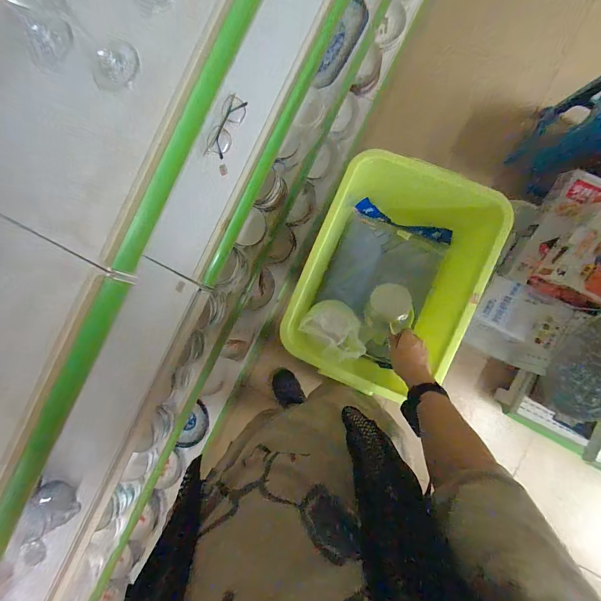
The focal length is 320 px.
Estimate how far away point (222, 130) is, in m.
0.679
